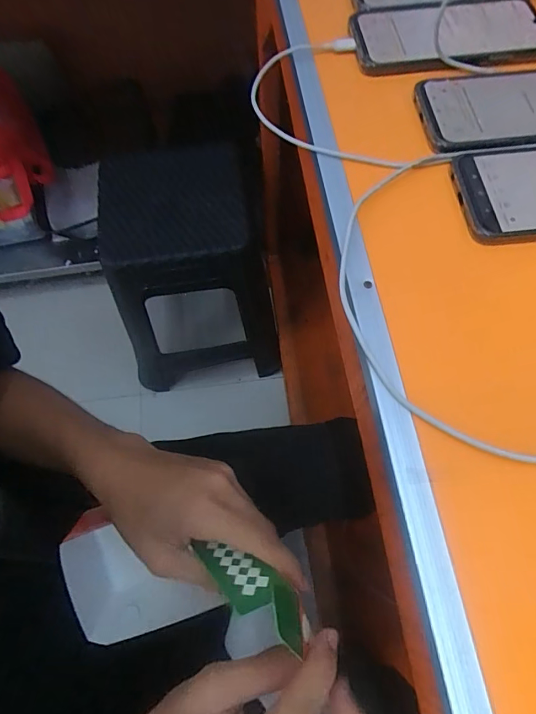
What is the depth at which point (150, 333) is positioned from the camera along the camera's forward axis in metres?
0.972

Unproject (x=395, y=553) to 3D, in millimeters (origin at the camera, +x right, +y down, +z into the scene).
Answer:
(80, 123, 271)

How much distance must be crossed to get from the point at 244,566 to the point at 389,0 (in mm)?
490

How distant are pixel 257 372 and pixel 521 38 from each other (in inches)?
34.52

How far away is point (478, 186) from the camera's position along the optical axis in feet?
1.031

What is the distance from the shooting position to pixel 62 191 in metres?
1.012

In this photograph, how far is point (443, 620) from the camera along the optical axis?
0.696ft

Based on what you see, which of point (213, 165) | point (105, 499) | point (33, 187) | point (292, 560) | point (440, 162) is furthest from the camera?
point (33, 187)

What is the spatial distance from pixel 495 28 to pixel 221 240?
467 mm

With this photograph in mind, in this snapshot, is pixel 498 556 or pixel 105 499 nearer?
pixel 498 556

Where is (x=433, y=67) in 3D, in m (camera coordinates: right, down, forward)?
(0.141, -0.246, 0.368)

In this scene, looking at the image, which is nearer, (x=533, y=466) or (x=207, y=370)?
(x=533, y=466)

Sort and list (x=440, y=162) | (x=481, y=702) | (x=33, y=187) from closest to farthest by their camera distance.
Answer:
(x=481, y=702) < (x=440, y=162) < (x=33, y=187)

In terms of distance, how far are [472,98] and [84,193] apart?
1.136 meters

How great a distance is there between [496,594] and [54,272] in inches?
46.32

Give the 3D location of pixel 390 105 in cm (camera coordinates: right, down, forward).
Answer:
(11.3, -23.2, 39.9)

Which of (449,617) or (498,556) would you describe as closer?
(449,617)

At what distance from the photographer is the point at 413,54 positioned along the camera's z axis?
36.7 centimetres

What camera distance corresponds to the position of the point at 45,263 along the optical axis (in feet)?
3.692

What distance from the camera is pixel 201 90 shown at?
1208mm

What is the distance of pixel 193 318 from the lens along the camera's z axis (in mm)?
1195

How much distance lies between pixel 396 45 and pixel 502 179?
0.510 feet

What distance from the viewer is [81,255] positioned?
1.130 meters
